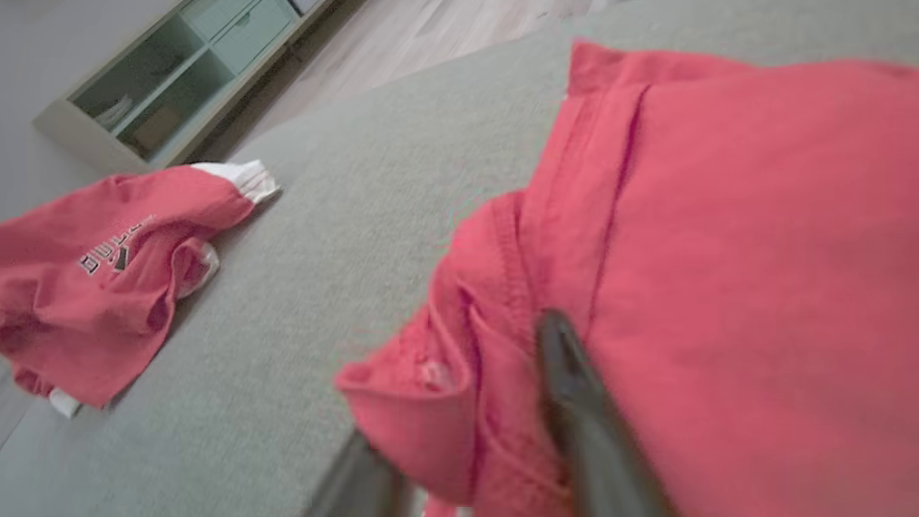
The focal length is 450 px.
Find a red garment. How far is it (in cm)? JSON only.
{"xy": [76, 269], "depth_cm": 28.7}
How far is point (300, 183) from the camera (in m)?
0.311
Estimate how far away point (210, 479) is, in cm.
18.2
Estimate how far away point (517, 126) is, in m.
0.218
